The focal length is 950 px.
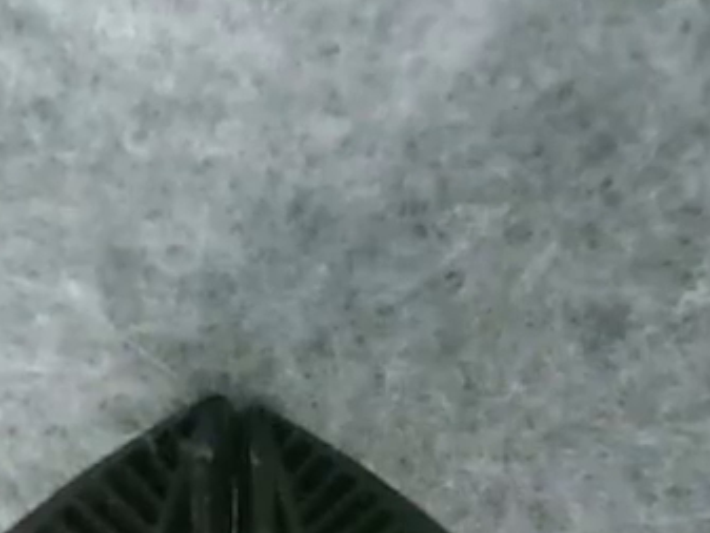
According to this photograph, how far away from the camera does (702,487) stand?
0.414 ft

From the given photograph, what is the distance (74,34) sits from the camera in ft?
0.342

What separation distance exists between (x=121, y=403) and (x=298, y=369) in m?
0.022

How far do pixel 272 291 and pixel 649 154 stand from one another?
0.046 meters

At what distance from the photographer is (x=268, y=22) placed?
106 millimetres

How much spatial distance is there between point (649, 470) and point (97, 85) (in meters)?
0.083

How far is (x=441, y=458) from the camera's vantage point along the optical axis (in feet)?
0.401

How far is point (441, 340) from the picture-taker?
117 millimetres

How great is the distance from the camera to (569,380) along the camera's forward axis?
0.395 ft

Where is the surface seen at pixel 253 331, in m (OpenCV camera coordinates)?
(-0.012, 0.008, 0.115)

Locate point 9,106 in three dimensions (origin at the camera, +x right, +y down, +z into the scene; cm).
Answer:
(-3.9, -1.8, 10.5)

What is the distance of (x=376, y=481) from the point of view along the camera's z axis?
0.107m

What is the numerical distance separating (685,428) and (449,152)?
47 mm

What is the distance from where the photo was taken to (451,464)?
0.123 m

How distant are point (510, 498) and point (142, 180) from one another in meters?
0.062

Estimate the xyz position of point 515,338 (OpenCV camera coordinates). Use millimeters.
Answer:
(19, 9, 118)

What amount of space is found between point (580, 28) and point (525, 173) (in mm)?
17

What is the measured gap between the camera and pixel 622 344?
0.392 ft
